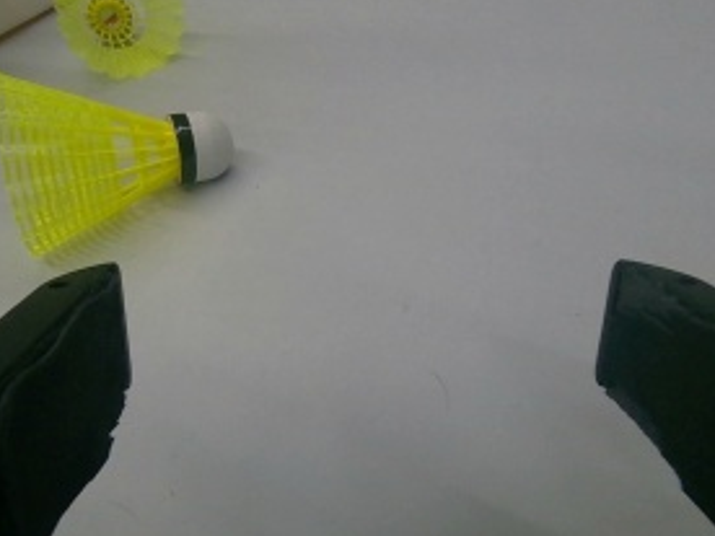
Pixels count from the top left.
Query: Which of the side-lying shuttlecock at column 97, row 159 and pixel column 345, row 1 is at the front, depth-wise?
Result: side-lying shuttlecock at column 97, row 159
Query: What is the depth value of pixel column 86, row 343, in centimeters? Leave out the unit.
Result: 7.6
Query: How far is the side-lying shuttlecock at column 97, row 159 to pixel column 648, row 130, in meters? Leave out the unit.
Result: 0.194
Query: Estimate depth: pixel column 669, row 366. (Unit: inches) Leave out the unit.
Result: 3.3
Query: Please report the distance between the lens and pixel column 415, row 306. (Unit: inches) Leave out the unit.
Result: 6.4
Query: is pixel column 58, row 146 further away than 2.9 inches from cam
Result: Yes
